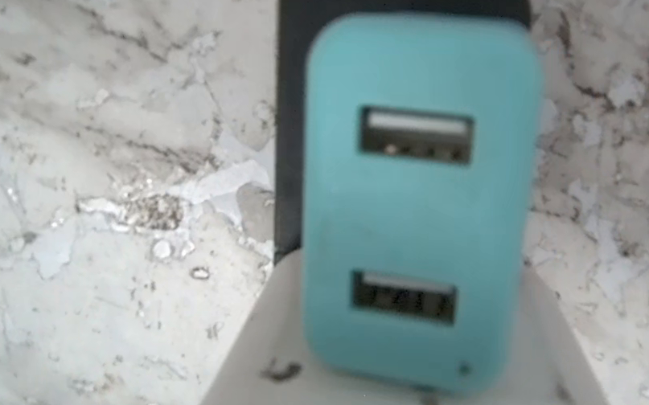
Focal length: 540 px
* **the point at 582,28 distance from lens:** 12.6 centimetres
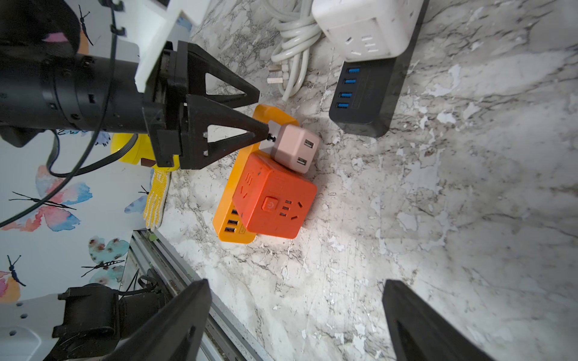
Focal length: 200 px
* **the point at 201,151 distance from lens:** 17.4 centimetres
